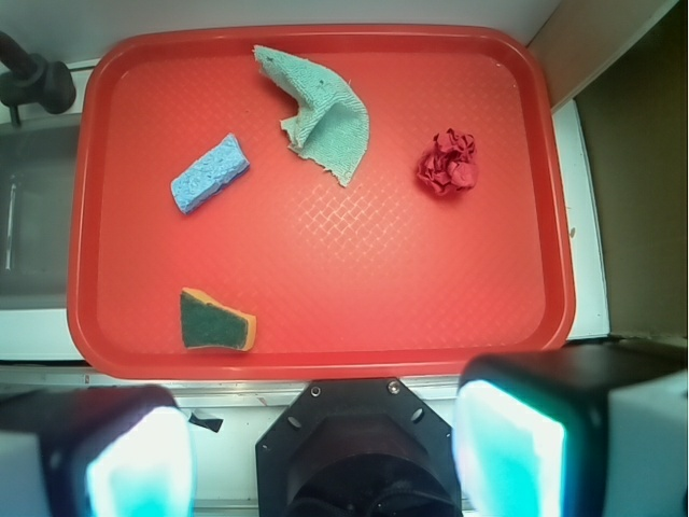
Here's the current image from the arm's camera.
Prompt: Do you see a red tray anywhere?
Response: yes

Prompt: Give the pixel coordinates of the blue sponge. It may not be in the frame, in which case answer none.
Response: (210, 173)

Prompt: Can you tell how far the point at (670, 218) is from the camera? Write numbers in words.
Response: twenty-four centimetres

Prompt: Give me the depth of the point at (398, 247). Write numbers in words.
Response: twenty-nine centimetres

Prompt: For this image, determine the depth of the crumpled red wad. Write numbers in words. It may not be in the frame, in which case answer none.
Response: twenty-seven centimetres

